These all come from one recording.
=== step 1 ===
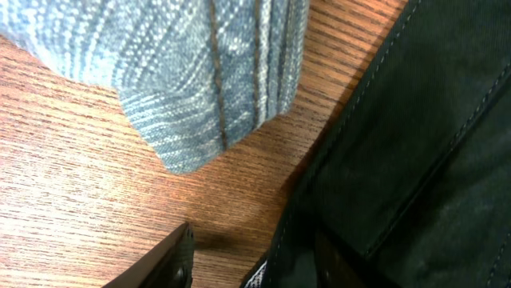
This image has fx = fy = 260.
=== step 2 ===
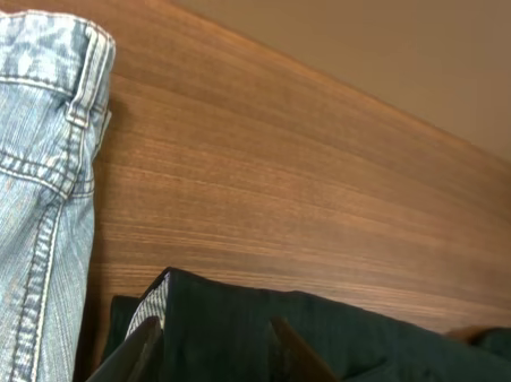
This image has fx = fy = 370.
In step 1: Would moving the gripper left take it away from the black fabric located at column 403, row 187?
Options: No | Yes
Yes
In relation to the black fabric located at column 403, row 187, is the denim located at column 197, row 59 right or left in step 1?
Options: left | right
left
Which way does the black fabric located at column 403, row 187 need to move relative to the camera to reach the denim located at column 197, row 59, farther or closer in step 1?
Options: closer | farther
closer
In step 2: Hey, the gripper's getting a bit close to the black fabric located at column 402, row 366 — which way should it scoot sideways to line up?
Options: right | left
right
